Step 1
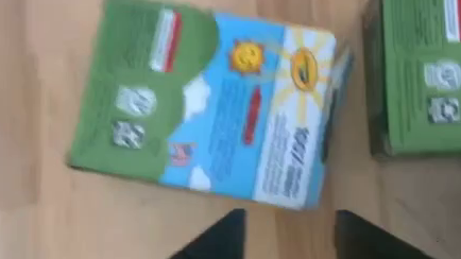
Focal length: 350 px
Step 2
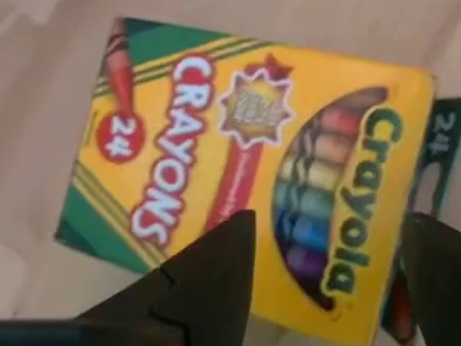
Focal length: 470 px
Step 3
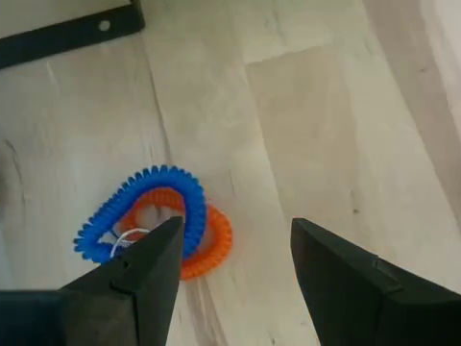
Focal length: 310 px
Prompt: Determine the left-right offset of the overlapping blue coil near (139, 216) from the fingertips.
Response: 47 millimeters to the left to line up with the overlapping blue coil near (139, 216).

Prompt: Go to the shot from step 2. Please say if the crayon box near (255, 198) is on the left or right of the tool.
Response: That's left.

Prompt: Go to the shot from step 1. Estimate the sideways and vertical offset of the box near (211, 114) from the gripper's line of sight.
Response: 31 millimeters to the left and 26 millimeters up, roughly.

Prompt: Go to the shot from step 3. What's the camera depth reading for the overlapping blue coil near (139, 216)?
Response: The camera is 152 millimeters from the overlapping blue coil near (139, 216).

